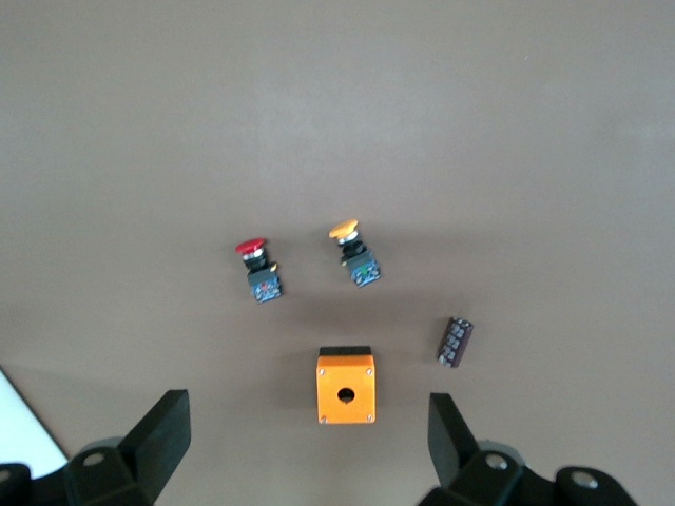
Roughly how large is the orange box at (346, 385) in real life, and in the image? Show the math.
Actual size: about 9.5 cm
Endpoints: (346, 347), (346, 423)
Apparent size = 423 - 347 = 76 px
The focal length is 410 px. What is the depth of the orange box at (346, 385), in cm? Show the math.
Depth = focal length * actual size / apparent size = 410 * 9.5 / 76 = 51.2 cm
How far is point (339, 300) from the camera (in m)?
0.552
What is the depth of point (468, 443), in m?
0.113
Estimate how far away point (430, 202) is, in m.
0.525
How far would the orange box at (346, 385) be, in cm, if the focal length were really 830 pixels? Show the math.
Depth = focal length * actual size / apparent size = 830 * 9.5 / 76 = 103.8 cm
